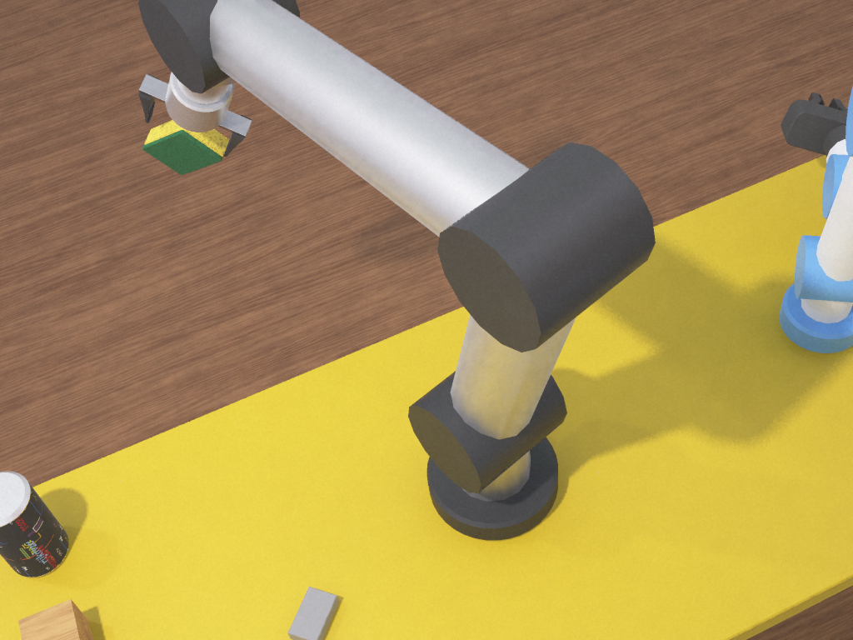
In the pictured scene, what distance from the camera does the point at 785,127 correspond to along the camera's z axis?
1.33 metres

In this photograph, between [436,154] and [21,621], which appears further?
[21,621]

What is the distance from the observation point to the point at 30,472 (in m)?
2.13

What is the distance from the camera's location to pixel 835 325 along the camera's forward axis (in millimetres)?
1265

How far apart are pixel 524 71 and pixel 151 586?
1.86 meters

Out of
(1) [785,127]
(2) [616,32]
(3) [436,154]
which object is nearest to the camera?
(3) [436,154]

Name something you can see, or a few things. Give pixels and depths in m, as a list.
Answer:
- can [28,529]: 1.136 m
- block [313,615]: 1.127 m

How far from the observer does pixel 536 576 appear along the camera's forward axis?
1.15 m

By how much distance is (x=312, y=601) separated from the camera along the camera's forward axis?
1.14 m

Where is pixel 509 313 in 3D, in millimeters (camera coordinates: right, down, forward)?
(59, -4, 789)

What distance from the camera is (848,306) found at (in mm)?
1251

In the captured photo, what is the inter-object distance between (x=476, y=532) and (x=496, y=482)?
6.4 centimetres

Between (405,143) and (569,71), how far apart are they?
194.0 centimetres

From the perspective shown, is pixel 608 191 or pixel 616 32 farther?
pixel 616 32

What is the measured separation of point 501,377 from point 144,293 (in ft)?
5.29

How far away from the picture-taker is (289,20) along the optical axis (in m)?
1.00

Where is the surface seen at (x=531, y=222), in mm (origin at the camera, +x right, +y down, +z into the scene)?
(72, -67, 760)

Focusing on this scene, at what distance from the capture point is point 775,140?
8.190 feet
